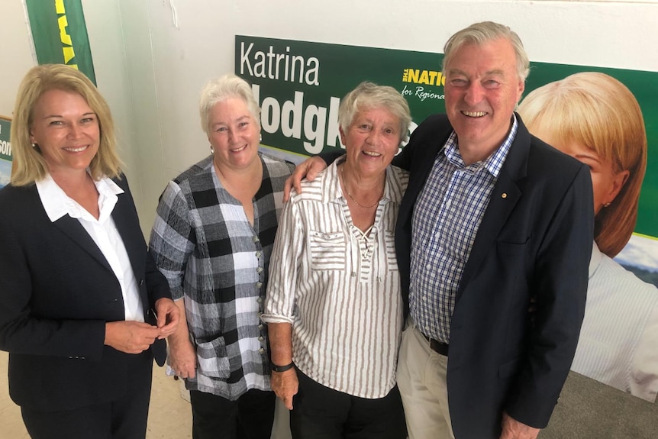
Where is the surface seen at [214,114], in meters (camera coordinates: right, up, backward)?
(-0.39, 0.36, -1.43)

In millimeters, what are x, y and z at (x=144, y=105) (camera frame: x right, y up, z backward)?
(-1372, 846, -3143)

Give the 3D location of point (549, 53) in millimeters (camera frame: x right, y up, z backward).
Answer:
(808, 606, -1544)

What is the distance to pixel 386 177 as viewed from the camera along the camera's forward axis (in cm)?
144

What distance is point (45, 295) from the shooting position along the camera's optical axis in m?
1.23

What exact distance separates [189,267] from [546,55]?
1523 millimetres

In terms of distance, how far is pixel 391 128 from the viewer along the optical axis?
4.31ft

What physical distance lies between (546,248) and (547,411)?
18.7 inches

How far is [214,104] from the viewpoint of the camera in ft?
4.66

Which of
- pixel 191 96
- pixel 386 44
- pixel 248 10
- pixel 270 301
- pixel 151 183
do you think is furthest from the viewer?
pixel 151 183

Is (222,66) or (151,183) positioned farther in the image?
(151,183)

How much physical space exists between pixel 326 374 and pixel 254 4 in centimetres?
197

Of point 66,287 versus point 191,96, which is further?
point 191,96

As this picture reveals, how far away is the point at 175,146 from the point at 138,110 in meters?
0.45

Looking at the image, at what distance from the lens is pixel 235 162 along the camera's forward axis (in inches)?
56.7

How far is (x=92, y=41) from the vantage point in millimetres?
2936

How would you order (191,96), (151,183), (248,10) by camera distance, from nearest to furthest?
(248,10)
(191,96)
(151,183)

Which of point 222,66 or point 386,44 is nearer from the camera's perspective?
point 386,44

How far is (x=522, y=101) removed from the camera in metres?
1.64

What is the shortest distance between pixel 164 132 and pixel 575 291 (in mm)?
2856

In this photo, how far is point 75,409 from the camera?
133 cm

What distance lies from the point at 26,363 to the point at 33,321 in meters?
0.20

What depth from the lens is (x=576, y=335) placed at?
1104 mm
